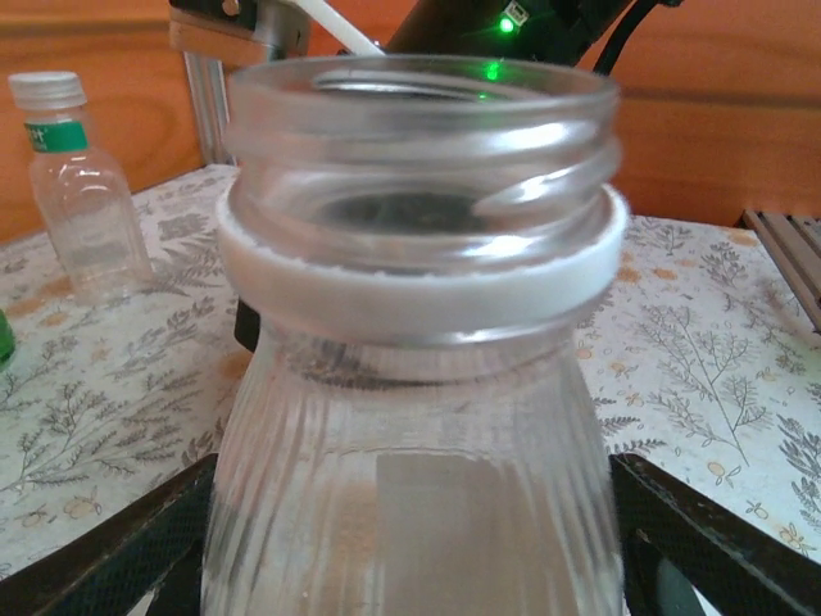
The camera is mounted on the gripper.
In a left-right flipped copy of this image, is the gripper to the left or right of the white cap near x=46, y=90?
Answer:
left
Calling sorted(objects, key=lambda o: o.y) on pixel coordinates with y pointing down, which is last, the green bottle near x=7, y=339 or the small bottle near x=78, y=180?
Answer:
the green bottle
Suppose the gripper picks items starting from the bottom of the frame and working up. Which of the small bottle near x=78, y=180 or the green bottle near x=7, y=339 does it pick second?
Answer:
the small bottle
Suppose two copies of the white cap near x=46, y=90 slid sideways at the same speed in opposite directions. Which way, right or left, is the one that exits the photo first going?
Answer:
left
